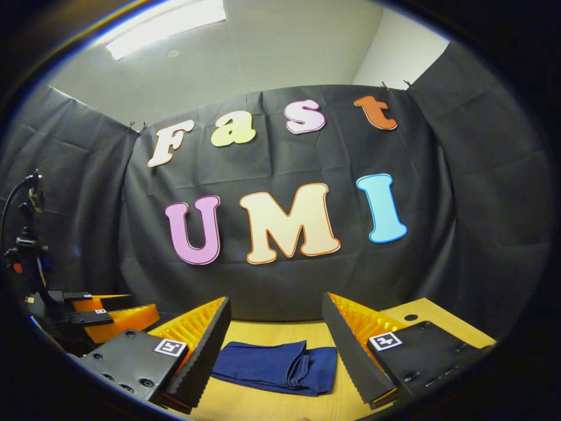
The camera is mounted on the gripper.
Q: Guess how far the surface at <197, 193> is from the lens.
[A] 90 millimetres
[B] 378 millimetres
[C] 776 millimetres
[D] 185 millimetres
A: [C] 776 millimetres
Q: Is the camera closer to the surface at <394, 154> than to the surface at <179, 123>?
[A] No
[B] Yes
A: [B] Yes
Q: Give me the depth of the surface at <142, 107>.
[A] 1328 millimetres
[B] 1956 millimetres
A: [A] 1328 millimetres
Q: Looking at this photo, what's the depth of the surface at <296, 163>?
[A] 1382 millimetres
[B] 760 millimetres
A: [B] 760 millimetres
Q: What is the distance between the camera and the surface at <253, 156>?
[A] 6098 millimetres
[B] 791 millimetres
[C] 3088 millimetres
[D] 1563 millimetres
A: [B] 791 millimetres
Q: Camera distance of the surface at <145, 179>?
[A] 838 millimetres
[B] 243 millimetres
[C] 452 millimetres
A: [A] 838 millimetres
